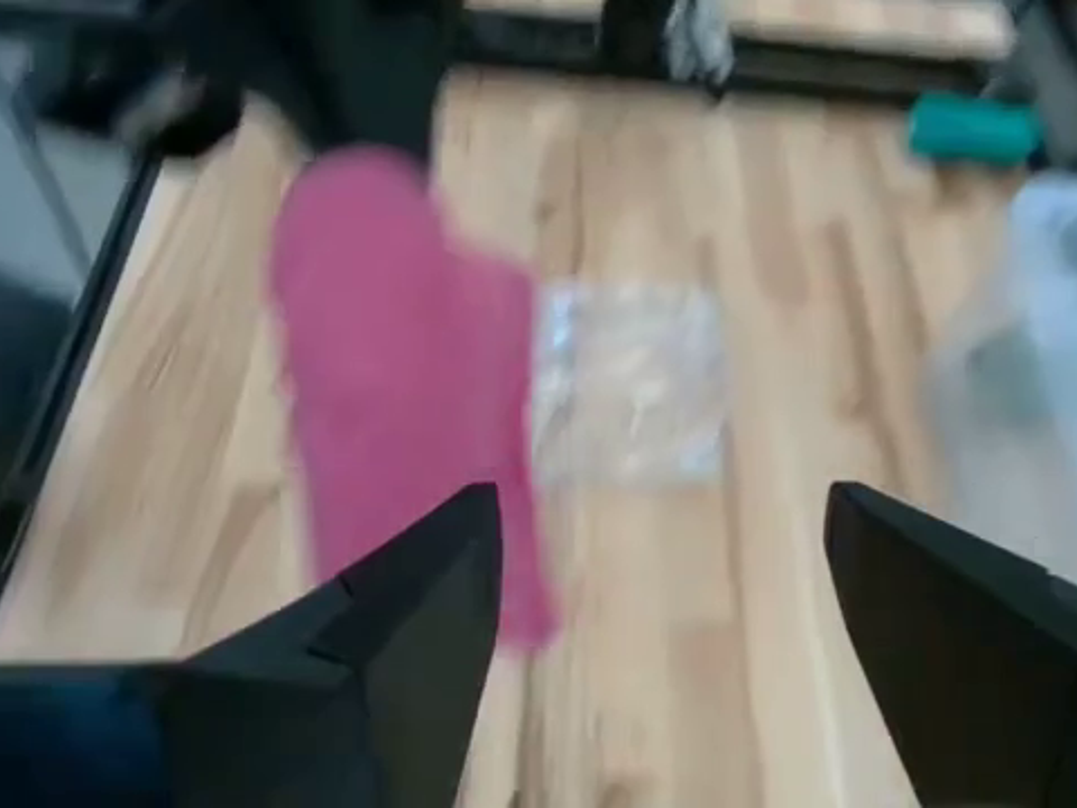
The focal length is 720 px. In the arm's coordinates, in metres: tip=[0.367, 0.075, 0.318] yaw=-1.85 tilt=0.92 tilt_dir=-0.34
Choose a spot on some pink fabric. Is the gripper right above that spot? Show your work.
Pink fabric: at (407, 313)
Where the gripper would land: (568, 751)
Offset right in the picture ≈ -0.053 m
Offset up in the picture ≈ 0.063 m
Picture right, in the arm's axes = (cos(yaw), sin(yaw)) = (cos(-1.85), sin(-1.85)) = (-0.276, -0.961)
Picture up, in the arm's axes = (-sin(yaw), cos(yaw)) = (0.961, -0.276)
Move = offset right × picture right + offset up × picture up = -0.053 × (-0.276, -0.961) + 0.063 × (0.961, -0.276) = (0.075, 0.034) m
Target = tip + move = (0.367, 0.075) + (0.075, 0.034) = (0.442, 0.109) m
Length of the move = √(0.075² + 0.034²) = 0.082 m
Lined up (within 0.02 m)? 0.082 ≥ 0.02, so no
